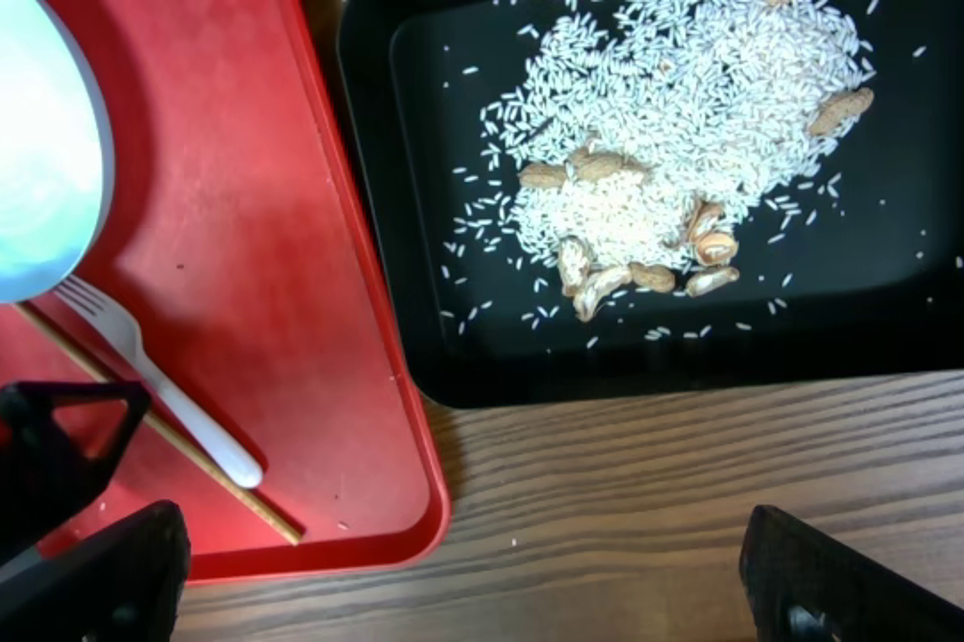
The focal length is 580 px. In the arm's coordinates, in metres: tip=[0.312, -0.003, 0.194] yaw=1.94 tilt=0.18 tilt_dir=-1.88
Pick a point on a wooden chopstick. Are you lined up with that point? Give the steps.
Wooden chopstick: pixel (154, 419)
Going straight down, the gripper lands at: (523, 265)
Offset right in the image ≈ -0.221 m
Offset up in the image ≈ -0.108 m
Image right, in the arm's axes = (cos(yaw), sin(yaw)) = (cos(1.94), sin(1.94)) = (-0.361, 0.933)
Image up, in the arm's axes = (-sin(yaw), cos(yaw)) = (-0.933, -0.361)
Move = offset right * image right + offset up * image up = -0.221 * (-0.361, 0.933) + (-0.108) * (-0.933, -0.361) = (0.181, -0.167) m
Target = tip + move = (0.312, -0.003) + (0.181, -0.167) = (0.493, -0.170) m
Length of the move = sqrt(0.181^2 + (-0.167)^2) = 0.246 m
Lined up (within 0.02 m)? 0.246 >= 0.02, so no
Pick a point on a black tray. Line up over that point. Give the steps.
Black tray: pixel (891, 312)
Going straight down, the gripper lands at: (523, 265)
Offset right in the image ≈ 0.169 m
Offset up in the image ≈ -0.015 m
Image right, in the arm's axes = (cos(yaw), sin(yaw)) = (cos(1.94), sin(1.94)) = (-0.361, 0.933)
Image up, in the arm's axes = (-sin(yaw), cos(yaw)) = (-0.933, -0.361)
Move = offset right * image right + offset up * image up = 0.169 * (-0.361, 0.933) + (-0.015) * (-0.933, -0.361) = (-0.047, 0.163) m
Target = tip + move = (0.312, -0.003) + (-0.047, 0.163) = (0.265, 0.160) m
Length of the move = sqrt((-0.047)^2 + 0.163^2) = 0.170 m
Lined up before the move (within 0.02 m)? 0.170 >= 0.02, so no
